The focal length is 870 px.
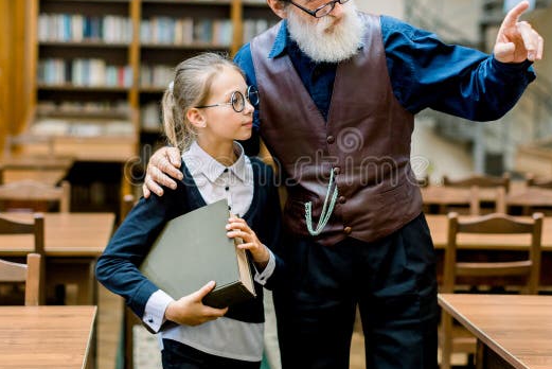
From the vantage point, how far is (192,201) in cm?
196

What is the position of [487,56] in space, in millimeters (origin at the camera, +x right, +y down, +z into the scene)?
(473, -285, 1932)

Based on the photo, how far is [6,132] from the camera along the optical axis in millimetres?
9036

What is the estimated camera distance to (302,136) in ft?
6.61

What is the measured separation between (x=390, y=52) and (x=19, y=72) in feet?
25.1

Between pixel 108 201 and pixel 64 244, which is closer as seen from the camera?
pixel 64 244

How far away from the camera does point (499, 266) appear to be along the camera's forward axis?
3.25m

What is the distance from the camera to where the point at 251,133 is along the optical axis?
2011 mm

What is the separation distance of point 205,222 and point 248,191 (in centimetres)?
22

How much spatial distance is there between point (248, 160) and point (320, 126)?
191mm

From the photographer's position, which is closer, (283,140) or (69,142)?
(283,140)

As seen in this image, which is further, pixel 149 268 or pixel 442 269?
pixel 442 269

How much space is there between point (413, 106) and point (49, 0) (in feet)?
25.2

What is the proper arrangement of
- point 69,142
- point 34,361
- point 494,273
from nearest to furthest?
point 34,361 → point 494,273 → point 69,142

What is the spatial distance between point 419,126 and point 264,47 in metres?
7.90

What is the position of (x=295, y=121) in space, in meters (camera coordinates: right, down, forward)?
(0.04, -0.15, 2.01)

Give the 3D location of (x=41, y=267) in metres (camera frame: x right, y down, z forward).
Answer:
(-0.73, 0.26, 2.73)

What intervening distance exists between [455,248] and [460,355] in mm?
1357

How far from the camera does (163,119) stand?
82.1 inches

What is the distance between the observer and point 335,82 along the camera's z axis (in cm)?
199

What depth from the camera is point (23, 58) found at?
9.02 meters

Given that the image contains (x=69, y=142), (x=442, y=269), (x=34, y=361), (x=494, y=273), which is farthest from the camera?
(x=69, y=142)

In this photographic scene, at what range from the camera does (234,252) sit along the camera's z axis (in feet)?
5.81
